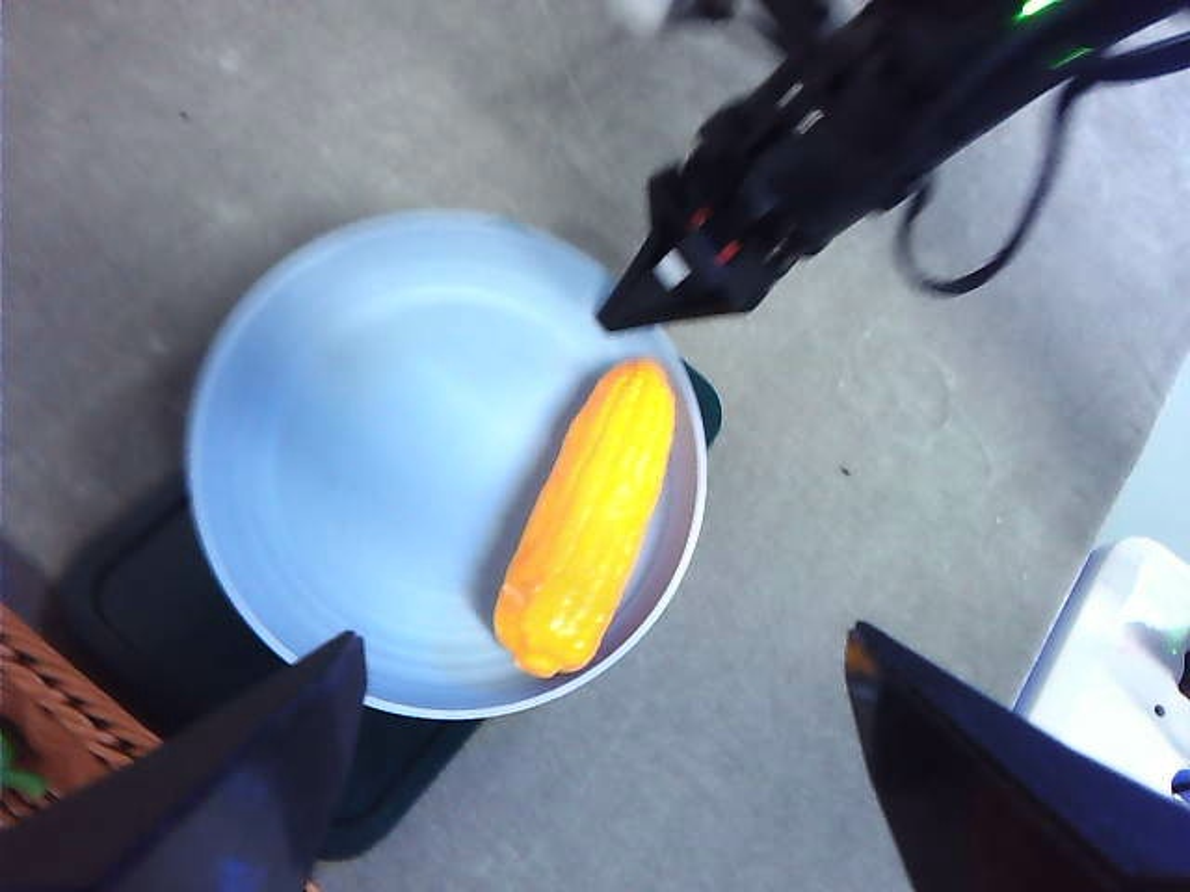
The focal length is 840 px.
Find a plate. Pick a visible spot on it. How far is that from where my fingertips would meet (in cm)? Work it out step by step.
Where the fingertips would meet: at (616, 650), depth ≈ 12.3 cm
Plate: at (395, 385), depth ≈ 38.8 cm
Ahead = object depth - fingertip depth = 38.8 - 12.3 = 26.5 cm
Right of the fingertips ≈ -9.9 cm
Down from the fingertips ≈ -5.8 cm
Straight-line distance = √(ahead² + right² + down²) = √(26.5² + (-9.9)² + (-5.8)²) = 28.9 cm
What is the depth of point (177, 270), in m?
0.396
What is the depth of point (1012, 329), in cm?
49.2
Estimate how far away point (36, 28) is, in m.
0.424
